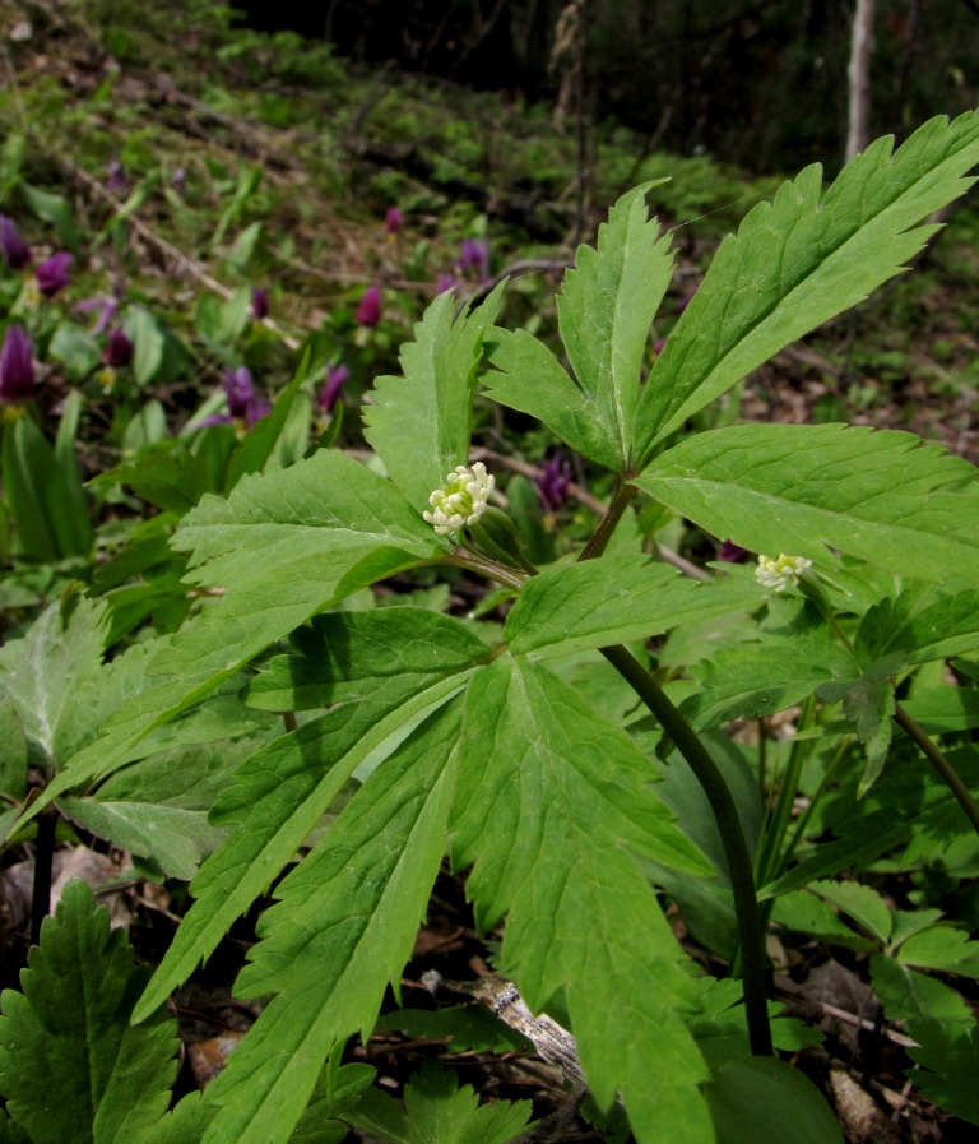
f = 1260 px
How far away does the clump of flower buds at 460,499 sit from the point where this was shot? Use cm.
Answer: ~19.1 centimetres
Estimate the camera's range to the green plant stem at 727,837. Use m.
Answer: ~0.194 metres
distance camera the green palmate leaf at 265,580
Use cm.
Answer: ~19.2 centimetres
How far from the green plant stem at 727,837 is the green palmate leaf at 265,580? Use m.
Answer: ~0.081 metres
